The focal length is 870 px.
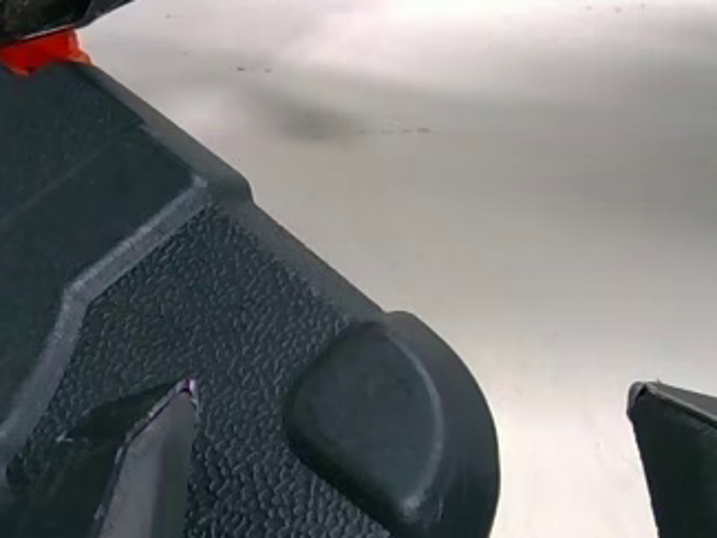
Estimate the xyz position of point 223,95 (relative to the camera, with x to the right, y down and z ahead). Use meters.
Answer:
(-0.033, -0.042, 0.220)

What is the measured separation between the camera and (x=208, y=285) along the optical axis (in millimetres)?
119

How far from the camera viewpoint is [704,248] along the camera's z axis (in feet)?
0.654

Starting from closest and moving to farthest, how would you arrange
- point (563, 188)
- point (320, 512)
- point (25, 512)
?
point (25, 512), point (320, 512), point (563, 188)

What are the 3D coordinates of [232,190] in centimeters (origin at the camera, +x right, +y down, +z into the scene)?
(-1.8, -1.1, 13.1)

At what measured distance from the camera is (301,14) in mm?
242

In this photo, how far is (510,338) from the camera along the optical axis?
7.08 inches

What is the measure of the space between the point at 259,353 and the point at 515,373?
76 millimetres

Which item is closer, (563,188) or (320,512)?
(320,512)

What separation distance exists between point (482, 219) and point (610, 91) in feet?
0.192

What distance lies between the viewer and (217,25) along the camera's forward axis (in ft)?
0.775

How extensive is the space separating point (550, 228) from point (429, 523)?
113mm

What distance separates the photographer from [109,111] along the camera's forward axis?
137 mm

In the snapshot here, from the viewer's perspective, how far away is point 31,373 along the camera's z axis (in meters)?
0.109

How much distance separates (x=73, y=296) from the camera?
117mm

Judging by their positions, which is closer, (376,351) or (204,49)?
(376,351)

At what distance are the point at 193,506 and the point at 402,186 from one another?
117mm

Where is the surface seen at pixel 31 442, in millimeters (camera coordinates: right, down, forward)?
(-39, 21, 103)

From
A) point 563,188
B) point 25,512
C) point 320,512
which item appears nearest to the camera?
point 25,512

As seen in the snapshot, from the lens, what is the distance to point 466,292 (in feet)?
0.612

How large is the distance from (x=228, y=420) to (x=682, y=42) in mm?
191

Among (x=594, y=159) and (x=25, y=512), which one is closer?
(x=25, y=512)
